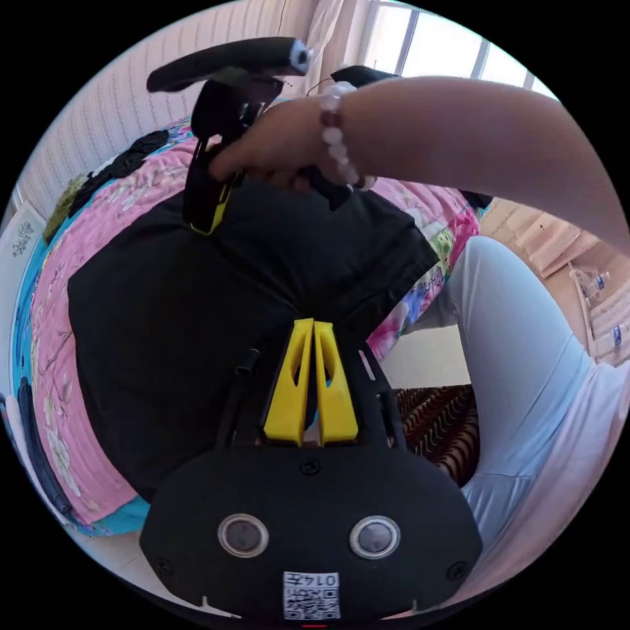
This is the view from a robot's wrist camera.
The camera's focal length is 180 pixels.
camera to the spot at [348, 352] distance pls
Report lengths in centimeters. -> Estimated at 9.5cm.
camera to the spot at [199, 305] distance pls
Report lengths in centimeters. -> Estimated at 14.6cm.
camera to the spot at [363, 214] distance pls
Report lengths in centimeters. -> Estimated at 20.8cm.
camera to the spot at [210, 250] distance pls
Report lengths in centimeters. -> Estimated at 16.4cm.
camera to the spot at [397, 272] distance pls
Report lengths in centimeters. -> Estimated at 20.5cm.
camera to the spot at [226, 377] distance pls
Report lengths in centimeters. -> Estimated at 13.6cm.
